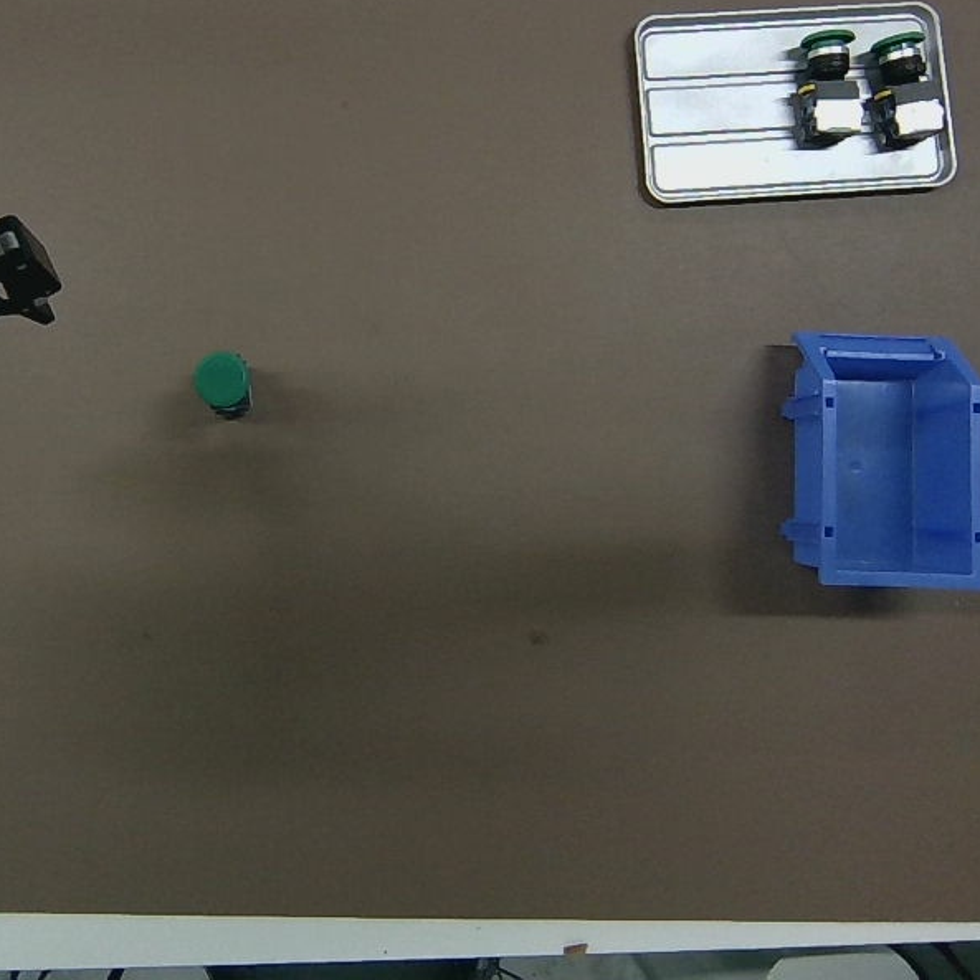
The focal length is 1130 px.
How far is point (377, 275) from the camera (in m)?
0.86
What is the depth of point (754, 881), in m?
0.82
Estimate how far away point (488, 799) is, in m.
0.83
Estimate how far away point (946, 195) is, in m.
0.87
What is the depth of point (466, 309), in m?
0.85
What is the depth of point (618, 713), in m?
0.84
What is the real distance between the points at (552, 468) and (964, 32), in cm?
47.0
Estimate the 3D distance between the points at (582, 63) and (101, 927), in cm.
73.8
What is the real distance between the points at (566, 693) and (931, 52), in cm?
56.4
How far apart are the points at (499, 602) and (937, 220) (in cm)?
44.6
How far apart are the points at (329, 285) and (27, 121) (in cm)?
26.8
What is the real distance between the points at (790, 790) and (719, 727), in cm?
6.7
